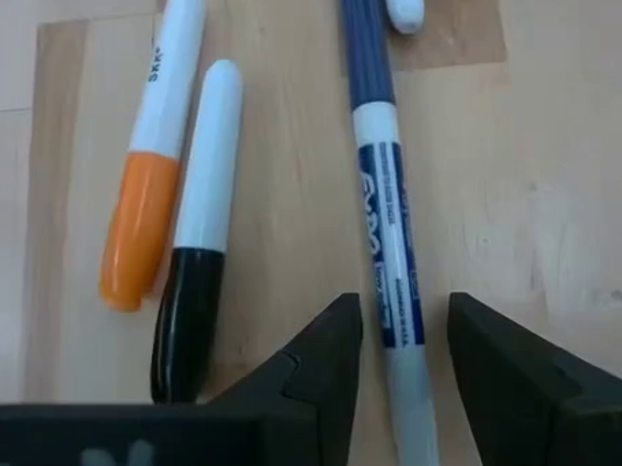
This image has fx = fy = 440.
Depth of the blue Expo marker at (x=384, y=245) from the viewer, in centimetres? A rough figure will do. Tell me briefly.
Somewhere near 10 cm.
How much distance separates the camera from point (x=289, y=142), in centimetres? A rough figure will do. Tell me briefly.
12 cm.
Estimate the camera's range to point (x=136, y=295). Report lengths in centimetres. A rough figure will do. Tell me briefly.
Its depth is about 11 cm.
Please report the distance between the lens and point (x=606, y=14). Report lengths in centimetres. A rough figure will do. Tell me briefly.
Estimated at 12 cm.
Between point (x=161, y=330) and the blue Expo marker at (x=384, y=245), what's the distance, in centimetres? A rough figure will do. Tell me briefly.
The distance is about 6 cm.
